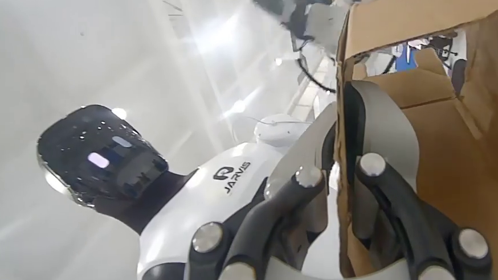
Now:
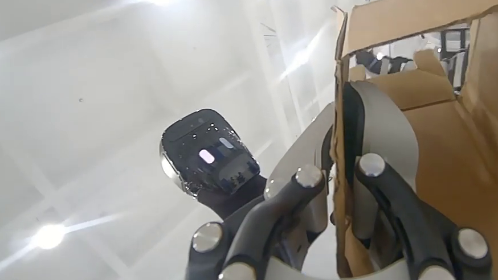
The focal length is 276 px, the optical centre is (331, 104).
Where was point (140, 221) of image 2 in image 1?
[44, 241]
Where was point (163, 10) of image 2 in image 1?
out of view
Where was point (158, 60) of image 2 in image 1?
[38, 50]
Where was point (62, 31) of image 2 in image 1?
out of view
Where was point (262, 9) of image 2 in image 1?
out of view
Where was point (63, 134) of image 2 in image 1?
out of view
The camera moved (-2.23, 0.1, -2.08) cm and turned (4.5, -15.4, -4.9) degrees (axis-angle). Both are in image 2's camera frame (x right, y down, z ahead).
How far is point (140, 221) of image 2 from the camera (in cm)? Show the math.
In image 1: (44, 241)
Lens distortion: too large to triangulate
Depth by eye ≈ 349.7 cm
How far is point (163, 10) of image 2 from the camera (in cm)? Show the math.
In image 1: out of view, so can't triangulate
Depth by eye ≈ 352.0 cm
